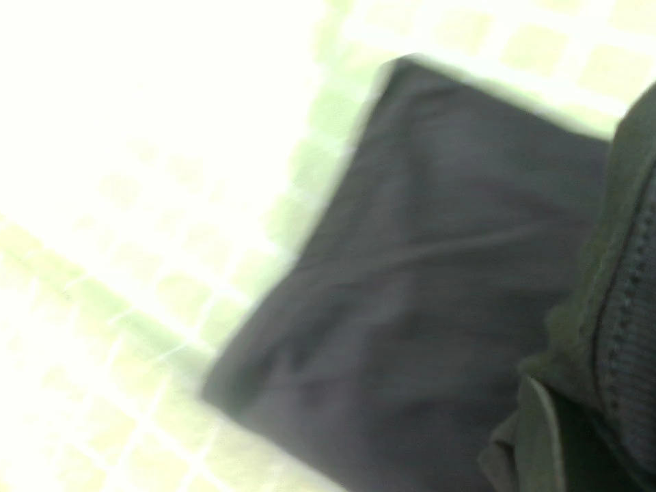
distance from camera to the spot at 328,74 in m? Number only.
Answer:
0.42
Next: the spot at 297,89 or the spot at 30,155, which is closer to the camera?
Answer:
spot at 297,89
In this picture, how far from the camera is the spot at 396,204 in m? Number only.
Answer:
0.36
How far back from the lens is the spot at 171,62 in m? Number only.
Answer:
0.48
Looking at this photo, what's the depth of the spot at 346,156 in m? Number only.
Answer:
0.39
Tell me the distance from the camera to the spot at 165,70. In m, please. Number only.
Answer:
0.48
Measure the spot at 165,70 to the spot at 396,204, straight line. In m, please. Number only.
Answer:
0.23
